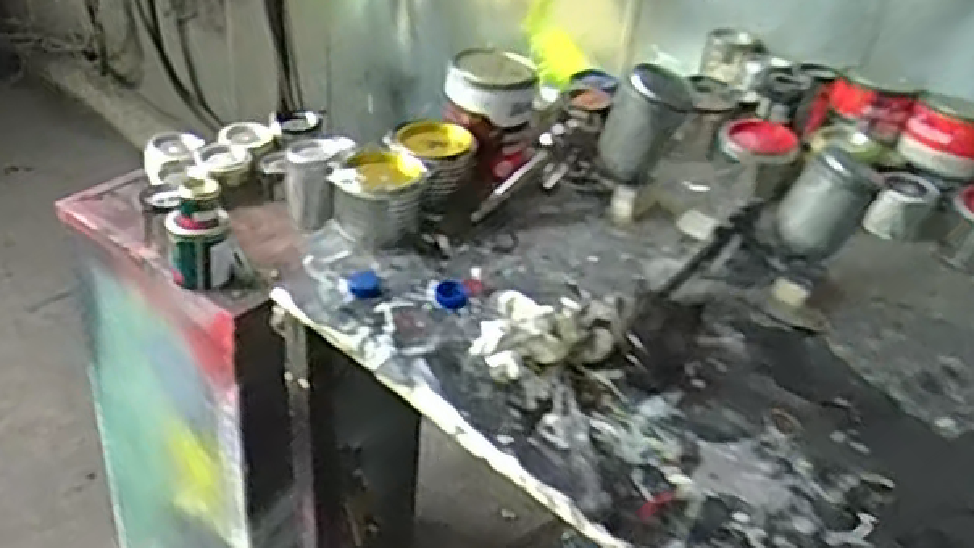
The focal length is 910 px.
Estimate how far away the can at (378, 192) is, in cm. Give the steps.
Endpoints: (378, 146), (378, 249)
True span: about 11.5 cm
Apparent span = 249 - 146 = 103 px
Depth = focal length * true span / apparent span = 910 * 11.5 / 103 = 101.6 cm
